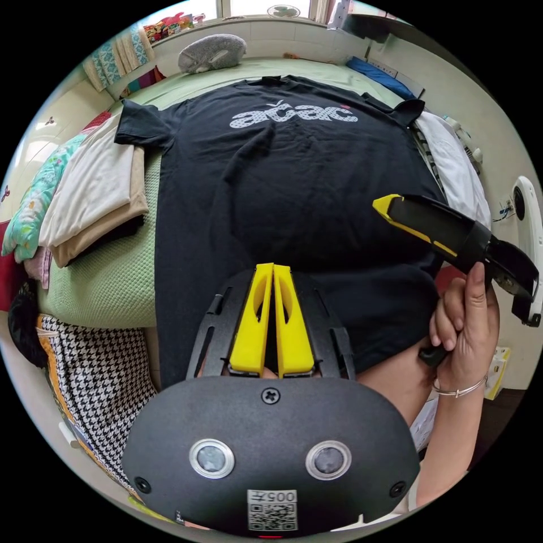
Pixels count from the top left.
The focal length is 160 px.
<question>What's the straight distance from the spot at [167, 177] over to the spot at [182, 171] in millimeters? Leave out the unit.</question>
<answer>33</answer>
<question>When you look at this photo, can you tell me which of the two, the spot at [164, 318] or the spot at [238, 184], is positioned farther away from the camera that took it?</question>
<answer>spot at [238, 184]</answer>
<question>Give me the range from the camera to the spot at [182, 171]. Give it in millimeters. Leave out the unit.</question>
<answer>224</answer>
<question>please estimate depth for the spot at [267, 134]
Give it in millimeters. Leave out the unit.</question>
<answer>240</answer>
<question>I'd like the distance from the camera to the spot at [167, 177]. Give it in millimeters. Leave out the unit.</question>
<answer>222</answer>
